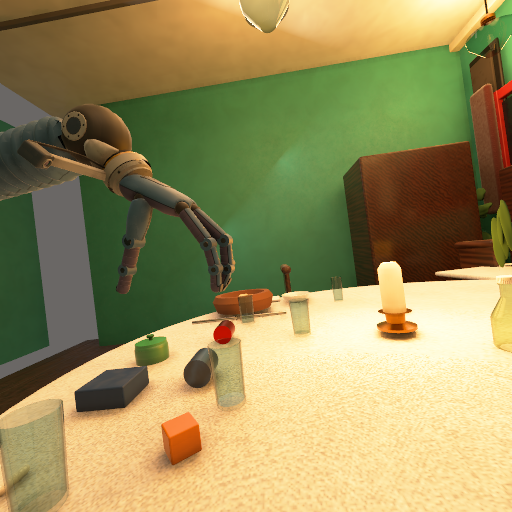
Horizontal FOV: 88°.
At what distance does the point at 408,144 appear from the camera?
12.771 feet

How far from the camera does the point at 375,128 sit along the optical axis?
3.92 meters

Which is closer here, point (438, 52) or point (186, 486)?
point (186, 486)

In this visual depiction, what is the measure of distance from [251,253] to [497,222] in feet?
11.30

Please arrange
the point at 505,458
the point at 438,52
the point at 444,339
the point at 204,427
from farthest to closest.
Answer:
the point at 438,52
the point at 444,339
the point at 204,427
the point at 505,458

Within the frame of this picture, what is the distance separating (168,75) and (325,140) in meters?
2.45

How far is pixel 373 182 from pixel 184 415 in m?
3.21

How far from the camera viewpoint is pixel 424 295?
4.536 feet

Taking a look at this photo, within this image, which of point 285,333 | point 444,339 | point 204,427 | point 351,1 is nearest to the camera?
point 204,427

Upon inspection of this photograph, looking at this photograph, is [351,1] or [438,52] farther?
[438,52]

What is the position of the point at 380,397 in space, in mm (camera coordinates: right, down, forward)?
(245, 278, 519)

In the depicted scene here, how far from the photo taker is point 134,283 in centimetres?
415.4

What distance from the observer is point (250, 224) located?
4039 mm

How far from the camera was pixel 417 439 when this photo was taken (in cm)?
39.8

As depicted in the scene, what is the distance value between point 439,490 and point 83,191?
5.08m

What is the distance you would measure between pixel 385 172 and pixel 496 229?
2704mm

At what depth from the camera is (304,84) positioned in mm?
3994

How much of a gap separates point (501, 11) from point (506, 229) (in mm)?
4457

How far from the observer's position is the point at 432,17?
334.9cm

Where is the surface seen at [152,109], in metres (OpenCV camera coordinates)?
(-1.627, -2.302, 4.145)

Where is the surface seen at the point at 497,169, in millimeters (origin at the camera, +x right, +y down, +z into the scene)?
(2957, -1059, 3230)

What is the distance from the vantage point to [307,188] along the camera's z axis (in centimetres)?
398.5

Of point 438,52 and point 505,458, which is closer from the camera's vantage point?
point 505,458
